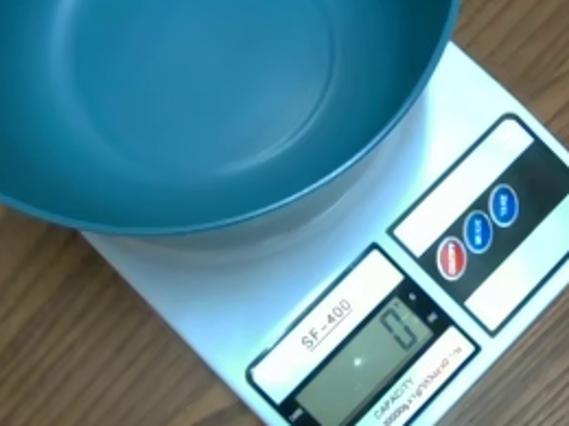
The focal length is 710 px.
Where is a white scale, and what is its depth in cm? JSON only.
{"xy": [353, 315], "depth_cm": 25.7}
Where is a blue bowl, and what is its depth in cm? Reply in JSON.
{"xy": [154, 44], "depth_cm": 25.6}
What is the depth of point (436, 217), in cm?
26.4
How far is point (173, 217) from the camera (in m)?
0.232
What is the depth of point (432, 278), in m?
0.261
